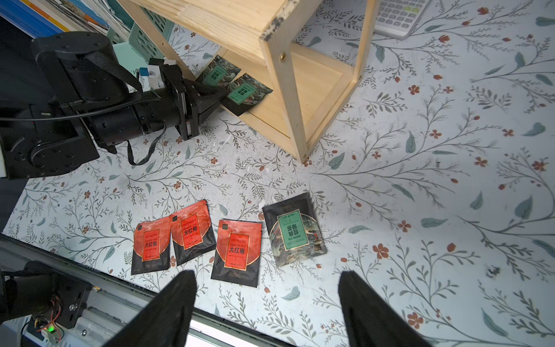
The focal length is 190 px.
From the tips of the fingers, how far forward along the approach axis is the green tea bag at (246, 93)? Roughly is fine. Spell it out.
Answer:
Thirteen inches
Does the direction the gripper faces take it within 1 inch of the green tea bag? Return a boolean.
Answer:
False
